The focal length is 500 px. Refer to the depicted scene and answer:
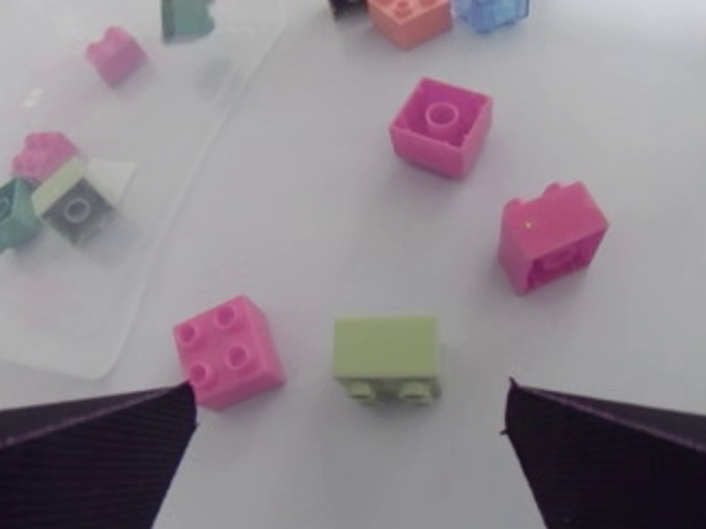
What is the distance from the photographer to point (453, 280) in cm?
18.0

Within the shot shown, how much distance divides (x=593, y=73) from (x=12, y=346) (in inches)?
12.66

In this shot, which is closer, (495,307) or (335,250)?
(495,307)

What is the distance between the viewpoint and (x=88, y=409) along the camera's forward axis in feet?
0.222

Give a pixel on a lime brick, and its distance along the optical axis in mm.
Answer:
[387,357], 142 mm

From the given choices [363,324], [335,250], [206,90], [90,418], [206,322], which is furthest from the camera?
[206,90]

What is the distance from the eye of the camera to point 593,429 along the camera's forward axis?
0.229ft

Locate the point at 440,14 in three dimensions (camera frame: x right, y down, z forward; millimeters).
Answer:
(45, -127, 227)

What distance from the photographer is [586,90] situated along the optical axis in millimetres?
204

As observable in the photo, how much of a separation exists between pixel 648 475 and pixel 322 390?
13.1 centimetres

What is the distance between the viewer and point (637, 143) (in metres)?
0.187

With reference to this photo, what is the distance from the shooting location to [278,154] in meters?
0.223

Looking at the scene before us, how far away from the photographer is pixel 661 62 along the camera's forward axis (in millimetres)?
203

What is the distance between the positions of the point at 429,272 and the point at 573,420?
0.364ft

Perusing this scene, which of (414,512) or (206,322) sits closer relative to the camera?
(414,512)

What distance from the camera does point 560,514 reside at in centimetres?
7.6

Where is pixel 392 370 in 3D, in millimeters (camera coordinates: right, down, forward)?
(11, 31, 140)
